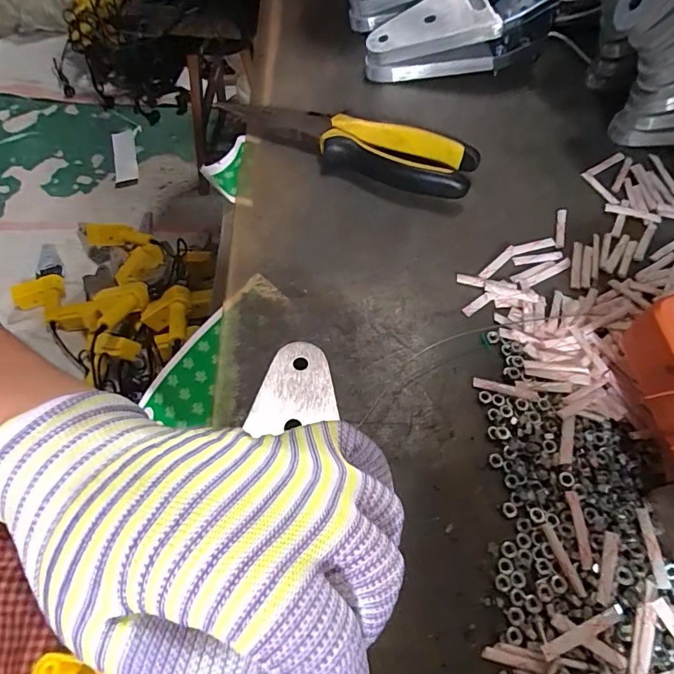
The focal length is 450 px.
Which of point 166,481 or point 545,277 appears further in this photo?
point 545,277

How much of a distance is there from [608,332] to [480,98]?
213mm

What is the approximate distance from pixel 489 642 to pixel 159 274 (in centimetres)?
102.9

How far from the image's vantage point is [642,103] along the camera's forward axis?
30.2 cm

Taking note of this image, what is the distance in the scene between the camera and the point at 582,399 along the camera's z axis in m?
0.232

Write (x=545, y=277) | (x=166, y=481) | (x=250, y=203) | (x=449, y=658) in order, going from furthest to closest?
(x=250, y=203), (x=545, y=277), (x=449, y=658), (x=166, y=481)

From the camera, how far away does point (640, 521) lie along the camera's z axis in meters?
0.200

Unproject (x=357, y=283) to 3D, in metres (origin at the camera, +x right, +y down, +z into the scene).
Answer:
(0.012, -0.033, 0.274)

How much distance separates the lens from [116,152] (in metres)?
1.362

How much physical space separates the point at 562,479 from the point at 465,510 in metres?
0.049

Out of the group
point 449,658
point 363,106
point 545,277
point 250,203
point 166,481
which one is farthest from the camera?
point 363,106

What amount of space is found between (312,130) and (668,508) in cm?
29.5

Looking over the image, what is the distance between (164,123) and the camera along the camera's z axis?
1426 mm

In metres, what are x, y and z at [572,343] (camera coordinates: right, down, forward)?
(0.131, 0.003, 0.249)

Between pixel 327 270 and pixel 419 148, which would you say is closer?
pixel 327 270

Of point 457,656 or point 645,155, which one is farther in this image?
point 645,155

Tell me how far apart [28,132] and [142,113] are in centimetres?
34.2

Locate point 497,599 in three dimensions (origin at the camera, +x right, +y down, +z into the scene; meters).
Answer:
(0.072, 0.118, 0.201)

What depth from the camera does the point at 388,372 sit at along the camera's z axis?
25.1 cm

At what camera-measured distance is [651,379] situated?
19.9cm

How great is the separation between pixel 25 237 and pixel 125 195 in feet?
0.937

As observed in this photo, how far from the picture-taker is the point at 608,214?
295 millimetres

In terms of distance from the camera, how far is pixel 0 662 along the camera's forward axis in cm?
17.0
